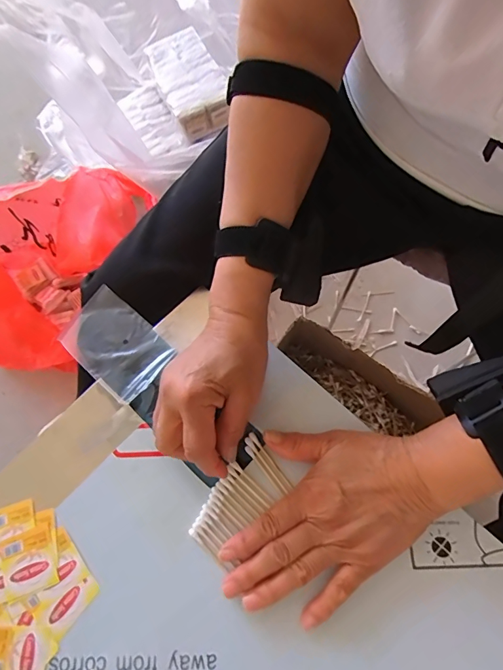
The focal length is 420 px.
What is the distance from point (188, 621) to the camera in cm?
31.0

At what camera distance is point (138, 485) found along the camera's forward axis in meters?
0.341

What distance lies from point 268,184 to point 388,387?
51.6cm

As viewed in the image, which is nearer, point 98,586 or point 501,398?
point 501,398

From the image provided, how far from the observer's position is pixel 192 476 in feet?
1.114

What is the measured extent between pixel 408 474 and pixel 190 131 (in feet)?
2.433

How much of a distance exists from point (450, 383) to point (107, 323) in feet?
0.973

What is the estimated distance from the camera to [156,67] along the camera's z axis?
2.613ft

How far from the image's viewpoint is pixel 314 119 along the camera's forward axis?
0.291 meters

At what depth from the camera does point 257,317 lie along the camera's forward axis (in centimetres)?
30.8

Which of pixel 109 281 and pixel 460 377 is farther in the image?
pixel 109 281

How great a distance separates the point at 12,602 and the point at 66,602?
0.041 meters

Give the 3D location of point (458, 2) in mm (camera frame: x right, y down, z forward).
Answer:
(84, -135, 168)

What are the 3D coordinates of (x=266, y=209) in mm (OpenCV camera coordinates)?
(11, -91, 301)

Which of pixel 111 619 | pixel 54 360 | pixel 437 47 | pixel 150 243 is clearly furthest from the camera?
pixel 54 360

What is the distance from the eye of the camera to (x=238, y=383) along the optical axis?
0.976 feet

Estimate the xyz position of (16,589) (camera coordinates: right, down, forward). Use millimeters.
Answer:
(-178, 193, 313)

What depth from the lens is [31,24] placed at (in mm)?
545

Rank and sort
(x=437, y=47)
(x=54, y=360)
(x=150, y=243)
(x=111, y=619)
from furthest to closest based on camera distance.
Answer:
(x=54, y=360) → (x=150, y=243) → (x=111, y=619) → (x=437, y=47)

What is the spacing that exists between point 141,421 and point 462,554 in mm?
272

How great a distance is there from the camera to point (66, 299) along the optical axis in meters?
0.850

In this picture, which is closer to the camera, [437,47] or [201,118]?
[437,47]

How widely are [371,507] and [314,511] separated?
0.040 meters
